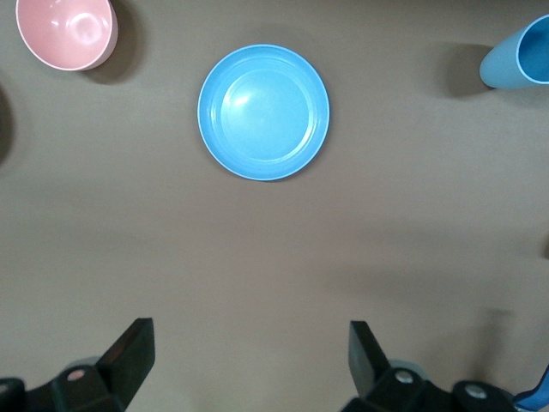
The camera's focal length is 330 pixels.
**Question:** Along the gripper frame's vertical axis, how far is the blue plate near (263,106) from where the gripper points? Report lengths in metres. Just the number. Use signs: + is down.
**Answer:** -0.173

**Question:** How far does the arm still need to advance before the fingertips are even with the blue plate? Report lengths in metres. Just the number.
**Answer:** 0.373

